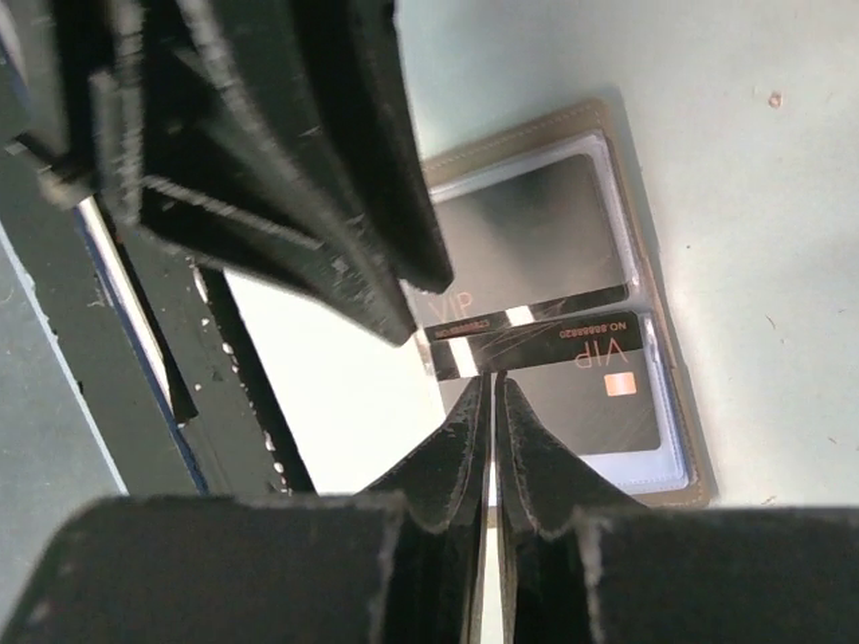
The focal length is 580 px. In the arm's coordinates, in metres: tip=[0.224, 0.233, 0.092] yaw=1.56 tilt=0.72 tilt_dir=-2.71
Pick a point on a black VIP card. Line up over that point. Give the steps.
Black VIP card: at (556, 346)
Where the gripper would land: (562, 318)
Gap right in the image: about -0.002 m
Gap up in the image: about -0.011 m
Image right, in the arm's axes = (cos(yaw), sin(yaw)) = (cos(1.56), sin(1.56)) = (0.011, 1.000)
Image up, in the arm's axes = (-sin(yaw), cos(yaw)) = (-1.000, 0.011)
Move = gap right * image right + gap up * image up = -0.002 * (0.011, 1.000) + (-0.011) * (-1.000, 0.011) = (0.011, -0.002) m
Target = tip + move = (0.224, 0.233) + (0.011, -0.002) = (0.235, 0.231) m
Length of the move = sqrt(0.011^2 + (-0.002)^2) = 0.011 m
Lined up before the move (within 0.02 m)? 0.011 < 0.02, so yes
